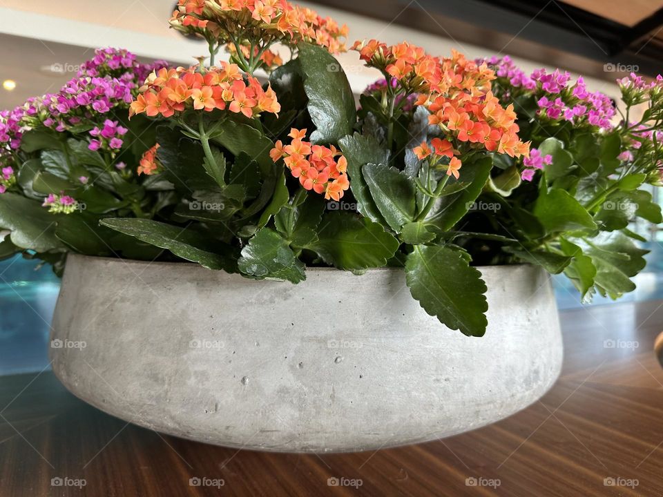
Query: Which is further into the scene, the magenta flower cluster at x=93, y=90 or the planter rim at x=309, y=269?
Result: magenta flower cluster
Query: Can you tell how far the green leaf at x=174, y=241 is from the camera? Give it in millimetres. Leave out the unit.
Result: 430
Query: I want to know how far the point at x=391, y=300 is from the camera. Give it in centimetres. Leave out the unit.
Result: 44.3
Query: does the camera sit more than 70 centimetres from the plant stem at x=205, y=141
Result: no
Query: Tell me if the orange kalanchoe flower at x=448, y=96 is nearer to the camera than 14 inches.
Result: no
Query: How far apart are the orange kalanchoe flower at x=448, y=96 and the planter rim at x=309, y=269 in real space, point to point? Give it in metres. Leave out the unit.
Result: 0.164
